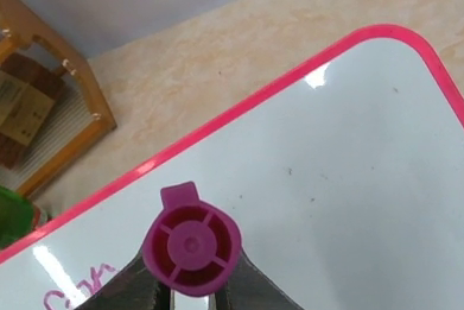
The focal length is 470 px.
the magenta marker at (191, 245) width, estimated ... 17 millimeters.
